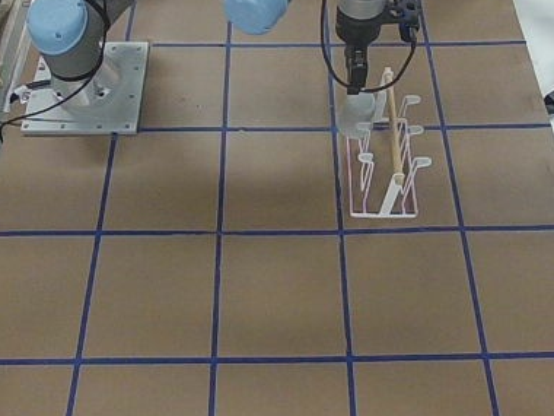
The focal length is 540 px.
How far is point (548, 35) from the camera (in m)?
1.401
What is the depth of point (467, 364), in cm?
93.6
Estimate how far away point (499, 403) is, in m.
0.905
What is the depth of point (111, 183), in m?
1.118
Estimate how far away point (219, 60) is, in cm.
127.3
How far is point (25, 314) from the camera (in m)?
0.984
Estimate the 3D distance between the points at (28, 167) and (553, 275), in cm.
106.9
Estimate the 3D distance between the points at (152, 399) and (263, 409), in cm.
18.9
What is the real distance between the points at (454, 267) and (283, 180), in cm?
37.4
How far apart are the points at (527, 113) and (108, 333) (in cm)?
97.6
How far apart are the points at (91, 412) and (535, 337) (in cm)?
78.2
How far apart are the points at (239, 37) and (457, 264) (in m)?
0.717
